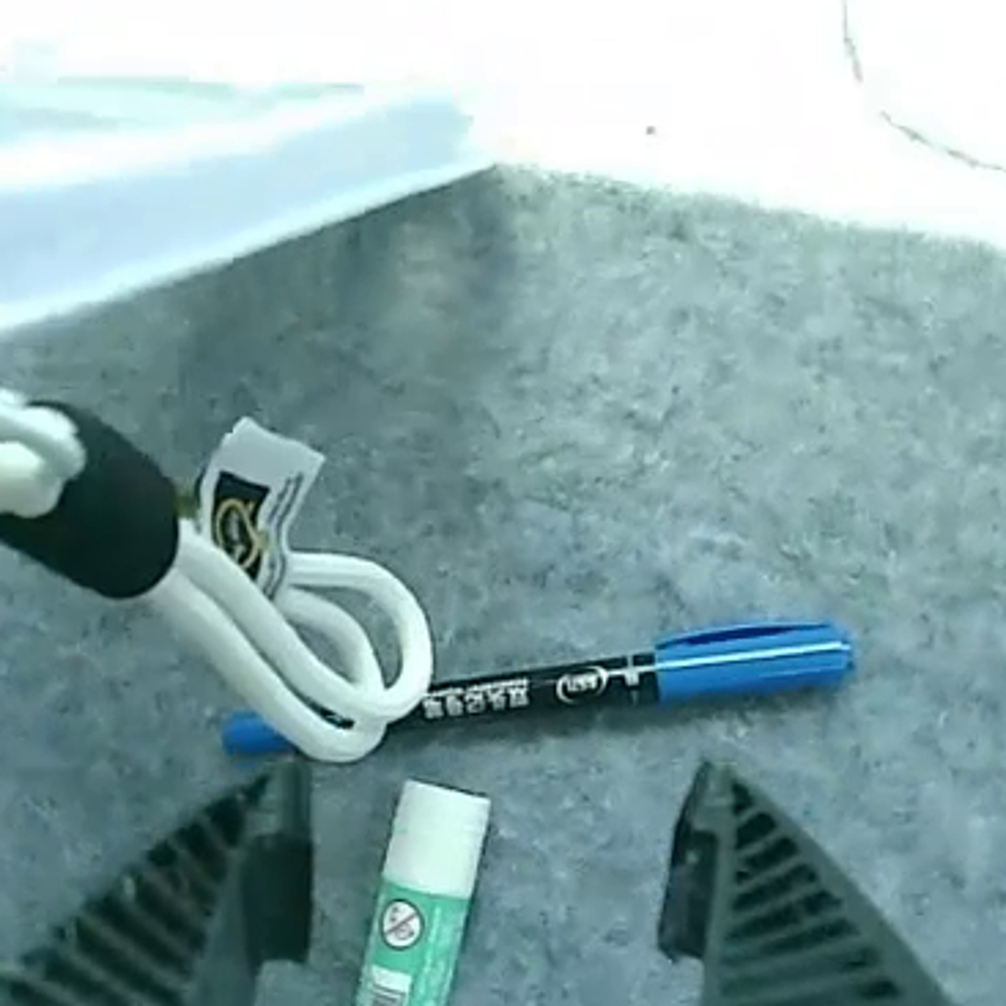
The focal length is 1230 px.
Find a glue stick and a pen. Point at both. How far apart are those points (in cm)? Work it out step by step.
Glue stick: at (401, 990), depth ~ 25.8 cm
Pen: at (590, 681), depth ~ 26.8 cm
Difference in the image plane ~ 7.6 cm
Depth difference = 26.8 - 25.8 = 1.0 cm
Distance = sqrt(difference in the image plane**2 + depth difference**2) = sqrt(7.6**2 + 1.0**2) = 7.7 cm
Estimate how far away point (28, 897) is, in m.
0.300
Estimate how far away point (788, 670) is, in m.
0.260
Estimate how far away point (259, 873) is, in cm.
11.6
